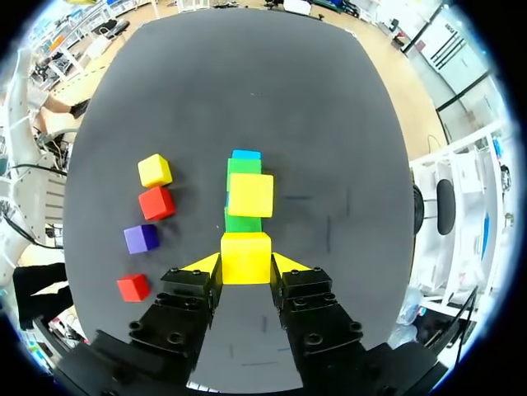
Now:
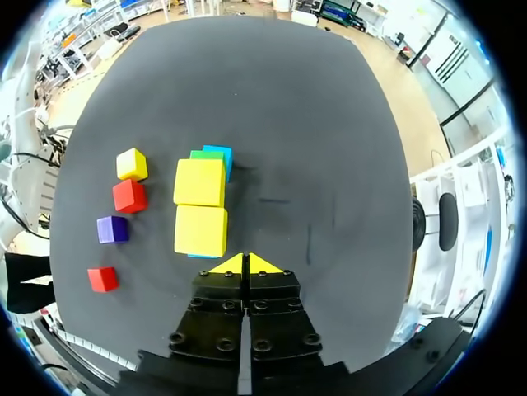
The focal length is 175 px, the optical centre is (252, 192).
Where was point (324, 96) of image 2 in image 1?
[334, 94]
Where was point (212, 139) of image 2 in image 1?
[234, 141]
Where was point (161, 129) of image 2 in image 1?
[180, 131]
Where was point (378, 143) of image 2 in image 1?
[382, 139]
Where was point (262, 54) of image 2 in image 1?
[270, 50]
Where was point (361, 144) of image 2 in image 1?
[368, 141]
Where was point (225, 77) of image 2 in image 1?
[238, 76]
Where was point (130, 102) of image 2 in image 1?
[139, 104]
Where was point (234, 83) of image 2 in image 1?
[248, 83]
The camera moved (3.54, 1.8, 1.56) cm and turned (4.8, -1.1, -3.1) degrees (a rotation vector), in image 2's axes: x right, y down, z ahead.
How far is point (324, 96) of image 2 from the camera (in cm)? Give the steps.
In image 1: (334, 94)
Lens distortion: too large to triangulate
Depth ≈ 23.8 cm
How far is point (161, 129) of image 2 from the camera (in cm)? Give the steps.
In image 1: (180, 131)
Lens distortion: too large to triangulate
Depth ≈ 20.8 cm
